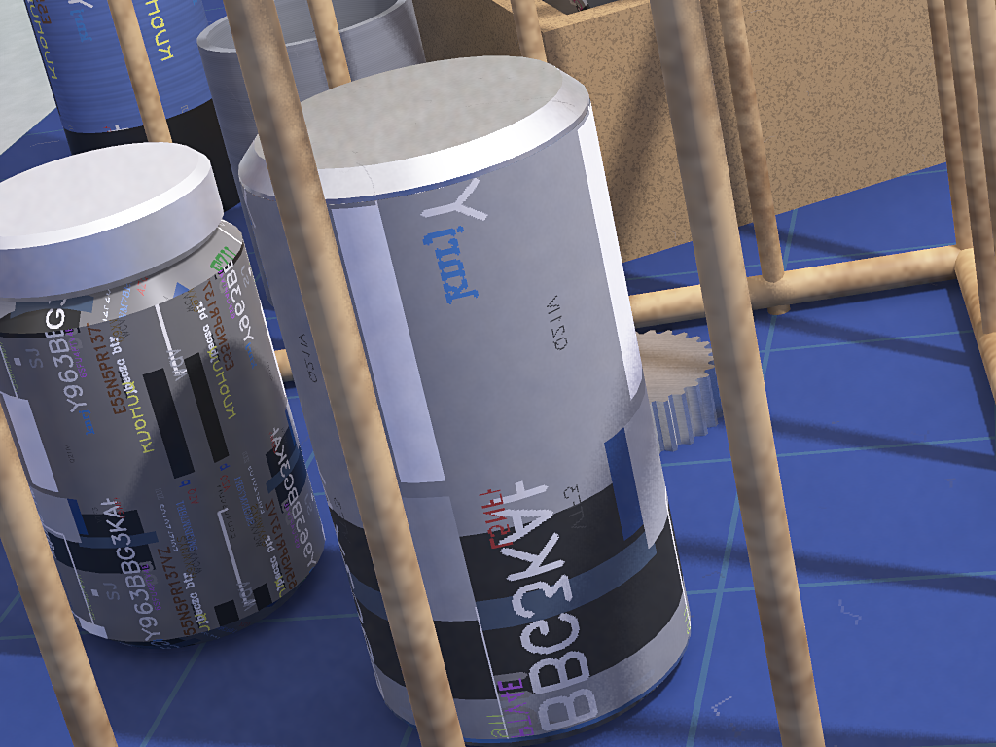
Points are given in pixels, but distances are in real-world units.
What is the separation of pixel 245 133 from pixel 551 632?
0.266m

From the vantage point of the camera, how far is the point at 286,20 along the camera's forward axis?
64.4cm

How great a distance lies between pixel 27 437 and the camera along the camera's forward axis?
0.439 meters

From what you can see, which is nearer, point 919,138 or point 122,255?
point 122,255

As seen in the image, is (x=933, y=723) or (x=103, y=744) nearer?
(x=103, y=744)

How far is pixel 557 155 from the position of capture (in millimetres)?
356

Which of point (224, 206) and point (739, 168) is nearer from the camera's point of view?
point (739, 168)

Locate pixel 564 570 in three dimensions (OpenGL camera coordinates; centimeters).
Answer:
(1.2, -3.7, -37.9)

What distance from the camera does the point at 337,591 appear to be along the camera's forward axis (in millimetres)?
467

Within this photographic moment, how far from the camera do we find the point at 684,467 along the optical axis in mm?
487

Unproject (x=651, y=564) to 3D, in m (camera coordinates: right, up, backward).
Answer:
(0.030, -0.037, -0.393)

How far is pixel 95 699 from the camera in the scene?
0.302 metres

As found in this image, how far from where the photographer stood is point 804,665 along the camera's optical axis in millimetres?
288

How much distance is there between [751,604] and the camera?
0.427 meters

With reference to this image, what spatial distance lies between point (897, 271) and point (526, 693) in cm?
20.8

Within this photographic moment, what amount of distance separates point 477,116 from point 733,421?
10.9 cm

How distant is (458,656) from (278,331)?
0.250 m
